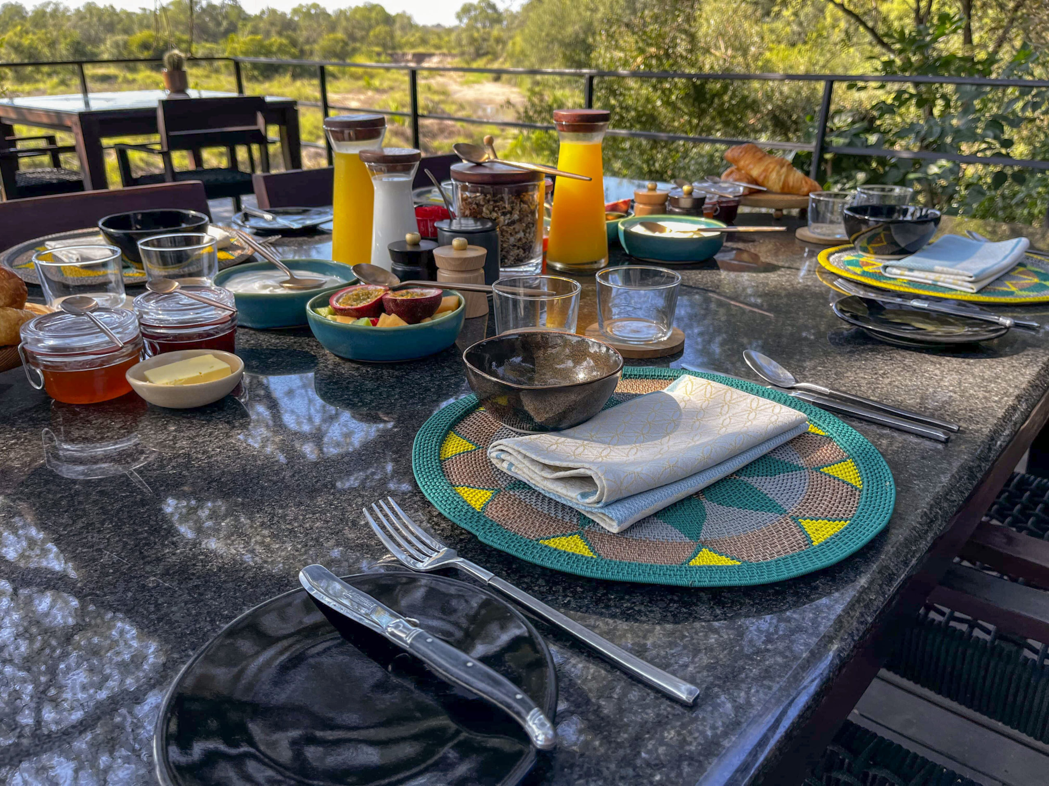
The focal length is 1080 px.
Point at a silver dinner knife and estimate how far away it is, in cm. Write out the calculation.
Position in the image: (429, 651)
Edges: (303, 569), (555, 732)
Span in pixels = sqrt((555 - 303)^2 + (732 - 569)^2) = 300 px
Real span ≈ 15.8 cm
Depth = focal length * real span / span in pixels = 1080 * 15.8 / 300 = 56.9 cm
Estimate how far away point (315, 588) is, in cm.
61.3
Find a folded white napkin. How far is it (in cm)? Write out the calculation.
Position in the image: (648, 450)
Edges: (500, 468), (802, 415)
Span in pixels = sqrt((802 - 500)^2 + (468 - 415)^2) = 307 px
Real span ≈ 21.4 cm
Depth = focal length * real span / span in pixels = 1080 * 21.4 / 307 = 75.3 cm
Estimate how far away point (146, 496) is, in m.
0.76
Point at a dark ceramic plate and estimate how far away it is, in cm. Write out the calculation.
Position in the image: (914, 323)
Edges: (834, 310), (1004, 333)
Span in pixels = sqrt((1004 - 834)^2 + (333 - 310)^2) = 172 px
Real span ≈ 17.3 cm
Depth = focal length * real span / span in pixels = 1080 * 17.3 / 172 = 108.6 cm
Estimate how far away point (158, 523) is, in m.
0.72
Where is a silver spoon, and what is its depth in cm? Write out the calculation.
Position in the image: (789, 380)
Edges: (743, 357), (954, 431)
Span in pixels = sqrt((954 - 743)^2 + (431 - 357)^2) = 224 px
Real span ≈ 19.8 cm
Depth = focal length * real span / span in pixels = 1080 * 19.8 / 224 = 95.5 cm
